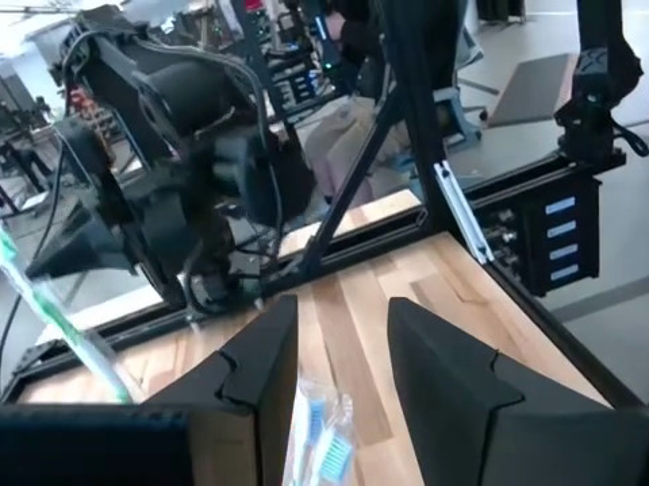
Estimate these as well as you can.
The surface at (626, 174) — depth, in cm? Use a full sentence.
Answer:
From the viewpoint of this photo, the surface at (626, 174) is 222.3 centimeters away.
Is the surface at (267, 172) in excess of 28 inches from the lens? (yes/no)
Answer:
No.
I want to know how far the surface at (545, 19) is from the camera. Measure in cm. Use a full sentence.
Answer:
The surface at (545, 19) lies at roughly 506.8 centimeters from the camera.
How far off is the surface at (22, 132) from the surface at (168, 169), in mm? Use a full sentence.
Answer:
A straight line from the surface at (168, 169) to the surface at (22, 132) would be 5371 millimeters long.
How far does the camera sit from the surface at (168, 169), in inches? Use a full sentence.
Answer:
Seen from the camera, the surface at (168, 169) lies at a depth of 14.8 inches.
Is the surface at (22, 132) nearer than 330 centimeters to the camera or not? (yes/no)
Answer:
No.
